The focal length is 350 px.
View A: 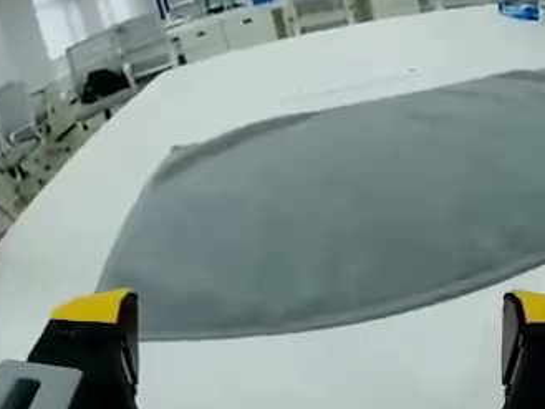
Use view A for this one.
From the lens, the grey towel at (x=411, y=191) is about 0.30 metres away.
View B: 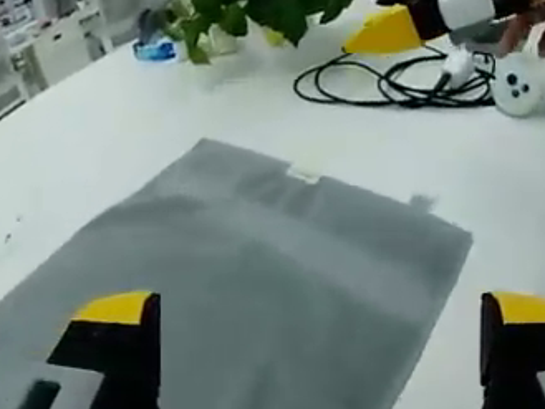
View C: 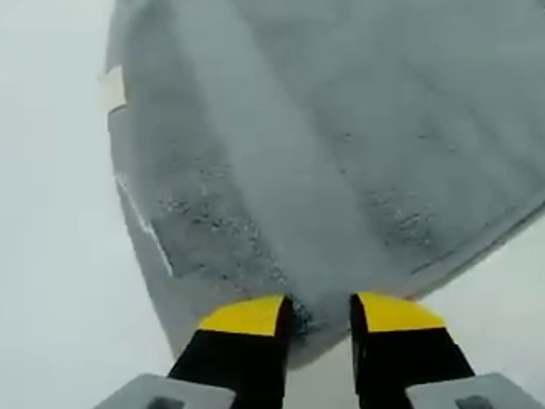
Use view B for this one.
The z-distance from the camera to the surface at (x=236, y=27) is 0.49 metres.
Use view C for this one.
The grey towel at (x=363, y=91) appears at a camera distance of 0.17 metres.
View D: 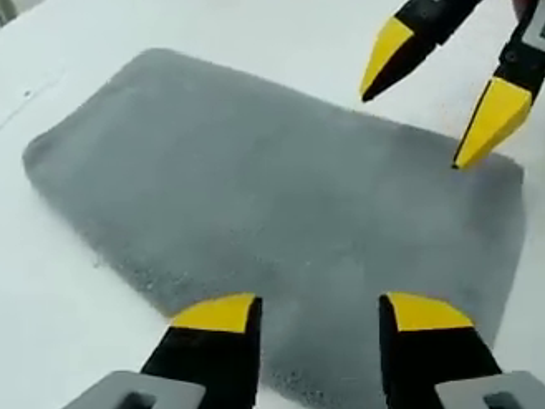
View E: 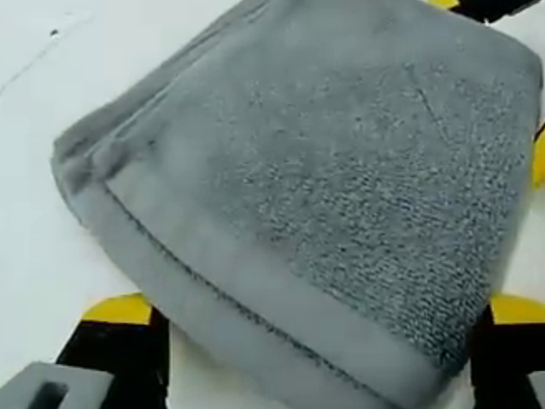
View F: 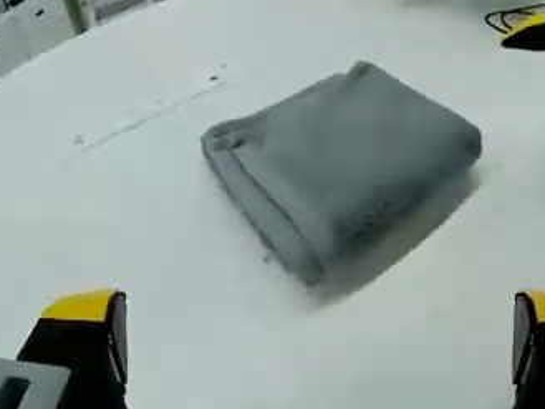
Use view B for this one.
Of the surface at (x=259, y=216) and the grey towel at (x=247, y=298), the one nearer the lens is the grey towel at (x=247, y=298).
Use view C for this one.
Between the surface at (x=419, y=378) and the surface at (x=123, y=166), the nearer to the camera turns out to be the surface at (x=419, y=378).
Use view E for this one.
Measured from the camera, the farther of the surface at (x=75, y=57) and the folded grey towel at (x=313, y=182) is the surface at (x=75, y=57).
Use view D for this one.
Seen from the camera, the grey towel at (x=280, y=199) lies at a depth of 0.23 metres.
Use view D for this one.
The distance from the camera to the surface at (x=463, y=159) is 0.15 metres.
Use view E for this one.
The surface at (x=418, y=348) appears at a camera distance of 0.09 metres.
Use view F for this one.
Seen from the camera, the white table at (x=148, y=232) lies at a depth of 0.29 metres.
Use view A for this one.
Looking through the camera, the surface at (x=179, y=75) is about 1.01 metres away.
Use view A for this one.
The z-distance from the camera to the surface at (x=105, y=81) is 2.35 metres.
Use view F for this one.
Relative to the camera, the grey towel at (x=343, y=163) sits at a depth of 0.25 metres.
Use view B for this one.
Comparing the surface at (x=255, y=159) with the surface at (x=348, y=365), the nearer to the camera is the surface at (x=348, y=365).
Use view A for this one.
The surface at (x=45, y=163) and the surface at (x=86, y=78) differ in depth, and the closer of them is the surface at (x=86, y=78).
